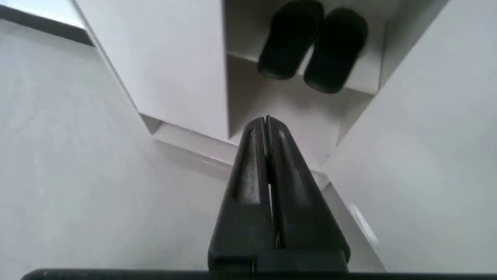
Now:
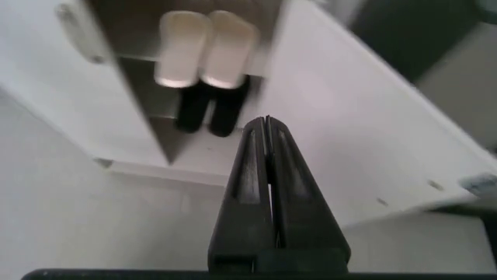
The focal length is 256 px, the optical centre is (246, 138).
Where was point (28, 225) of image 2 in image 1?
[61, 179]
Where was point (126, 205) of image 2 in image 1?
[168, 178]
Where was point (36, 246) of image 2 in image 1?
[63, 203]
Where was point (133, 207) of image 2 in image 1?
[175, 182]
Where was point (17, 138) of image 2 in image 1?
[74, 89]
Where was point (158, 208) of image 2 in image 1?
[204, 189]
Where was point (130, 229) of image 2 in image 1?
[167, 207]
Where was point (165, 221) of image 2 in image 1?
[209, 206]
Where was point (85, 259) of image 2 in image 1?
[110, 231]
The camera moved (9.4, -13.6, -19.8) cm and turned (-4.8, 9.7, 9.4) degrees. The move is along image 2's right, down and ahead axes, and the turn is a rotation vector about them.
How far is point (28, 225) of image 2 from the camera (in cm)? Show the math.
In image 1: (61, 179)
Lens distortion: small
Corrected for the turn = (61, 179) rotated by (4.8, -9.7, -9.4) degrees = (-1, 199)
Parallax in x = -1 − 28 = -29 px
Pixels from centre = -1 − 246 = -247 px
Depth = (focal length × move right − pixels from centre × move ahead) / parallax = (256 × 9.4 − (-247) × (-19.8)) / (-29) = (2406.4 − 4890.6) / (-29) = -2484.2 / (-29) = 85.7 cm
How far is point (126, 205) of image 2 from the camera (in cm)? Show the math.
In image 1: (168, 178)
Lens distortion: small
Corrected for the turn = (168, 178) rotated by (4.8, -9.7, -9.4) degrees = (126, 175)
Parallax in y = 175 − 205 = -30 px
Pixels from centre = 175 − 138 = 37 px
Depth = (focal length × move down − pixels from centre × move ahead) / parallax = (256 × (-13.6) − 37 × (-19.8)) / (-30) = (-3481.6 − (-732.6)) / (-30) = -2749 / (-30) = 91.6 cm
